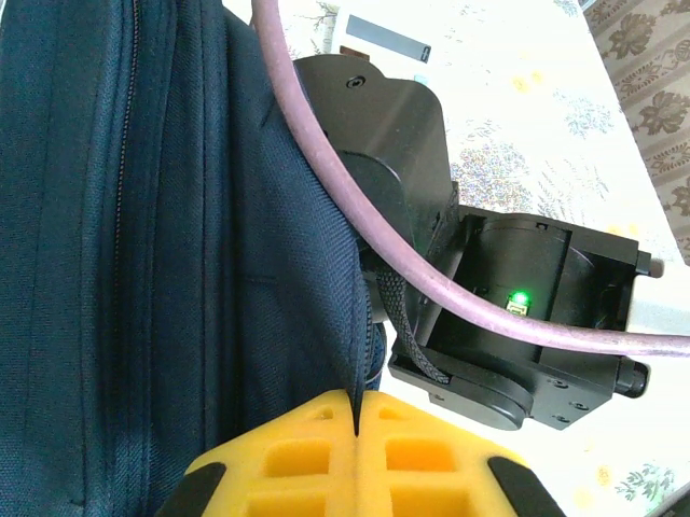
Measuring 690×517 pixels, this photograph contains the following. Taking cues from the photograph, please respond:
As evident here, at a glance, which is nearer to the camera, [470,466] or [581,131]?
[470,466]

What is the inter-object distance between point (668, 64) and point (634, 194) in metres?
0.224

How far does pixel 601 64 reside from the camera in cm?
65.6

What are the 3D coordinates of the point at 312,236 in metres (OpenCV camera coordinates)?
(-0.009, -0.005, 0.100)

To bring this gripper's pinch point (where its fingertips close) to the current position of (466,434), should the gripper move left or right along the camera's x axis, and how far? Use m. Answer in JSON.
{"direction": "right", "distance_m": 0.018}

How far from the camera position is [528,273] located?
160mm

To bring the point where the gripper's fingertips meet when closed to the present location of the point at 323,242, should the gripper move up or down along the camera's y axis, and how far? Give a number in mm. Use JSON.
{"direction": "up", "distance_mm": 38}

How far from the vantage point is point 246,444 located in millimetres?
70

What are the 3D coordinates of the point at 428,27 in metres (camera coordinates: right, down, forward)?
(0.098, -0.285, 0.513)

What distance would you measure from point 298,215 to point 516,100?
0.538 meters

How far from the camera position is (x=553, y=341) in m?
0.123

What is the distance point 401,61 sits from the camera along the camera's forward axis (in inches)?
17.40

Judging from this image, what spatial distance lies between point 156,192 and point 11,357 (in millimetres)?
59

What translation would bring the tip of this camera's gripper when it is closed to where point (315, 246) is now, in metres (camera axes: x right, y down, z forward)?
(-0.010, -0.037, 0.005)

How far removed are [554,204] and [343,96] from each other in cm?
47.1

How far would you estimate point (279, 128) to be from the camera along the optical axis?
0.364 ft

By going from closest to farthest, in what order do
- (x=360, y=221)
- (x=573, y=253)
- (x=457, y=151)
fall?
(x=360, y=221)
(x=573, y=253)
(x=457, y=151)

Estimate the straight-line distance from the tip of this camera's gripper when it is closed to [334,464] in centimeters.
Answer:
3.0

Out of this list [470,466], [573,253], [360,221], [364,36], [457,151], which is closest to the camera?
[470,466]

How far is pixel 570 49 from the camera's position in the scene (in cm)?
63.2

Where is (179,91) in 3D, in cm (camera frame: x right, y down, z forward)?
(-4.9, -4.8, 12.0)

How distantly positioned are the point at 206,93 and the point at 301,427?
0.312ft

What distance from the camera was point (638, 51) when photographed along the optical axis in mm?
672

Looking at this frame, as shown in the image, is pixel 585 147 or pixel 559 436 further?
pixel 585 147

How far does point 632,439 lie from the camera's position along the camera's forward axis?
47.5 cm

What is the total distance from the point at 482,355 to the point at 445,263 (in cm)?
4.9
